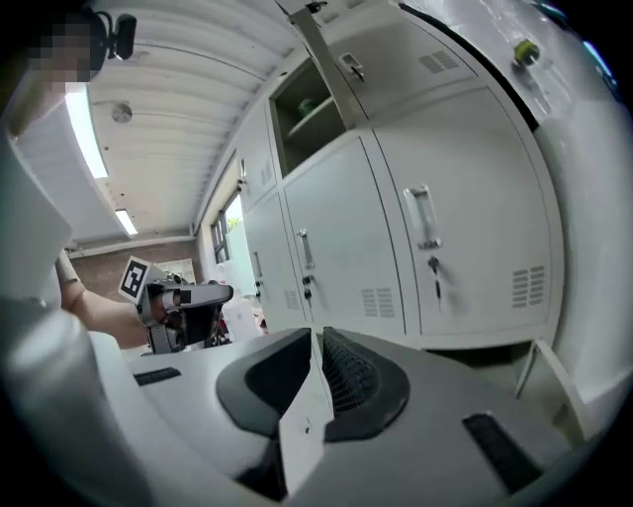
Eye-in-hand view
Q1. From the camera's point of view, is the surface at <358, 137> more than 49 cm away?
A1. No.

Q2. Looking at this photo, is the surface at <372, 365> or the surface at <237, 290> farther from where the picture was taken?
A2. The surface at <237, 290>, it's more distant.

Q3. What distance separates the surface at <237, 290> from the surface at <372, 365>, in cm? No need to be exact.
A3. 182 cm

